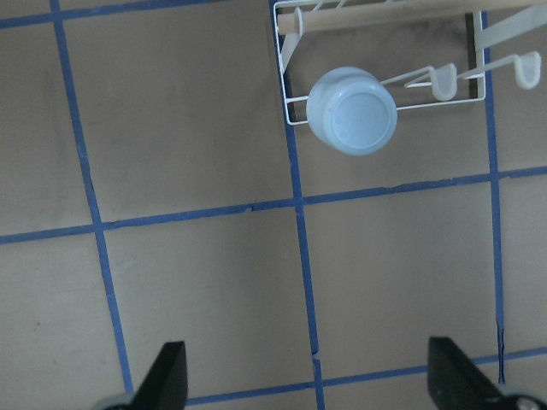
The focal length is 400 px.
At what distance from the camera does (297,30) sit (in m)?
0.279

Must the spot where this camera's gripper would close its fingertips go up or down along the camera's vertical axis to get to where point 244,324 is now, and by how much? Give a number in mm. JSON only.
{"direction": "down", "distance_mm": 90}

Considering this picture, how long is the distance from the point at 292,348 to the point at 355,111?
0.322 meters

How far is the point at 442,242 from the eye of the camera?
485mm

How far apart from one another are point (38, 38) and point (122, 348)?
371mm

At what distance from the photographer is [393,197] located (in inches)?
18.71

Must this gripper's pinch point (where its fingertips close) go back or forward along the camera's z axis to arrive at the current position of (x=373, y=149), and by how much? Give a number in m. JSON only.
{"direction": "forward", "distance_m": 0.151}

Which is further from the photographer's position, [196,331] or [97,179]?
[196,331]

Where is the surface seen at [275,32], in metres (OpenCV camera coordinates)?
(0.000, -0.189, 0.433)

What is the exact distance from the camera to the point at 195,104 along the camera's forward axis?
1.478 feet

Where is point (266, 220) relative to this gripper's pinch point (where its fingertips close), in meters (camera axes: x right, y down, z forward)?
(-0.023, -0.039, 0.313)

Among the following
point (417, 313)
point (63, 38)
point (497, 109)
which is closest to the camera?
point (63, 38)

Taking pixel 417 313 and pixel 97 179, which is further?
pixel 417 313

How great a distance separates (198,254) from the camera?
476 millimetres

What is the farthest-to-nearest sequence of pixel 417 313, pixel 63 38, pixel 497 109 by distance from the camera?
pixel 417 313
pixel 497 109
pixel 63 38

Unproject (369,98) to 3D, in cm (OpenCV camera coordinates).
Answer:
(7.1, -8.0, 29.8)

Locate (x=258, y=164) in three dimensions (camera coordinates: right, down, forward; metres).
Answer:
(-0.019, -0.047, 0.463)

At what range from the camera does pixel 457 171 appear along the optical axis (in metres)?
0.474

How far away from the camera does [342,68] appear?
358mm

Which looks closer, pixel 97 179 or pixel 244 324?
pixel 97 179

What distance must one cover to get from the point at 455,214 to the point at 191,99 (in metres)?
0.340

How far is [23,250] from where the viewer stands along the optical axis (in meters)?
0.467

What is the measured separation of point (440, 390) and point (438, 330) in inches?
16.11

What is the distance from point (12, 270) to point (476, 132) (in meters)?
0.573

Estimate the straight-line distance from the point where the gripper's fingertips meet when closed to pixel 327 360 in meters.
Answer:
0.374

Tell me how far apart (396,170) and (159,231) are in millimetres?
289

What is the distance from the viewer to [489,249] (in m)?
0.489
